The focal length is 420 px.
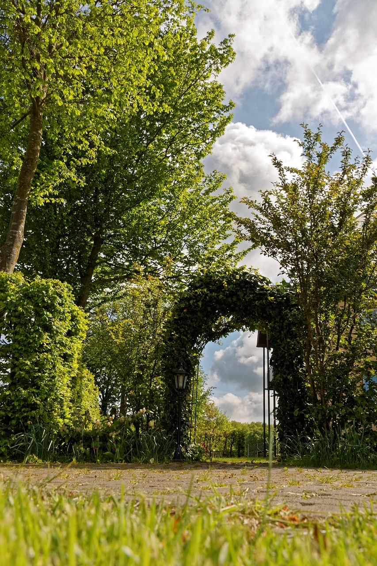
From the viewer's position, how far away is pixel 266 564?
1.13 metres

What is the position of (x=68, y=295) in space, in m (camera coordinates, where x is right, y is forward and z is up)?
(-2.63, 9.24, -0.28)

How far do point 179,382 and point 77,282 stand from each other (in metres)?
7.45

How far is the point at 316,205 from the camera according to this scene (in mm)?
9055

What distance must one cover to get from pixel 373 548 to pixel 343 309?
824cm

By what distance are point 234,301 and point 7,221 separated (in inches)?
347

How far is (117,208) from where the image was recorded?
49.6 feet

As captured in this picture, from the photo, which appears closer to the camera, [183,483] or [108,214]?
[183,483]

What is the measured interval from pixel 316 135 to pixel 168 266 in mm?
5079

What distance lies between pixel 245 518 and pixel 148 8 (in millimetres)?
11954

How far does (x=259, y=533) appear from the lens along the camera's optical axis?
5.35 feet

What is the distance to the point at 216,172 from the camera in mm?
17188

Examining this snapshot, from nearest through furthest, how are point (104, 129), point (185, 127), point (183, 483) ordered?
point (183, 483)
point (104, 129)
point (185, 127)

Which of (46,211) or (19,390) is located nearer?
(19,390)

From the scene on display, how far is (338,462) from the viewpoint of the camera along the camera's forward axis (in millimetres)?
7543

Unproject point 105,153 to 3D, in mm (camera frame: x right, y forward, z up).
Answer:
(-2683, 13664, 4174)

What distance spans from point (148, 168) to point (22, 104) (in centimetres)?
492

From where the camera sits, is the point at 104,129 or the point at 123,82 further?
the point at 104,129

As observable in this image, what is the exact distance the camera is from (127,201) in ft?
49.6

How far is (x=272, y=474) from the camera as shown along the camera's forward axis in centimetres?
530

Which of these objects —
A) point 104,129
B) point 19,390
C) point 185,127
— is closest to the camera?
point 19,390

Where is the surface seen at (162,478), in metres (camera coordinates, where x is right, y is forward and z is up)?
(-0.31, 4.99, -2.30)

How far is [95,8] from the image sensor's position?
32.3 ft
